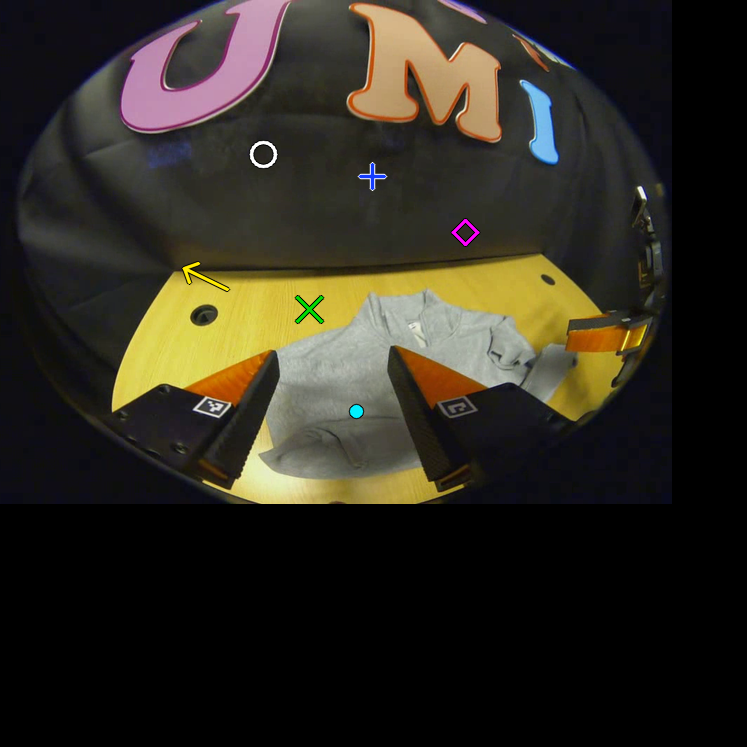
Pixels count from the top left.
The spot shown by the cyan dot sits 19.2 cm from the camera.
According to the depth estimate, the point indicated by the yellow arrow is 40.8 cm from the camera.
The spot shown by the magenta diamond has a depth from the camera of 40.4 cm.
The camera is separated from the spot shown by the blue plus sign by 32.6 cm.
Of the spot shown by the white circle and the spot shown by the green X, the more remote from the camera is the spot shown by the green X.
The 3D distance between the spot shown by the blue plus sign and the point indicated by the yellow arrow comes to 43.2 cm.
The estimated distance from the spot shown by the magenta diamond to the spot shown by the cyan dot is 40.9 cm.
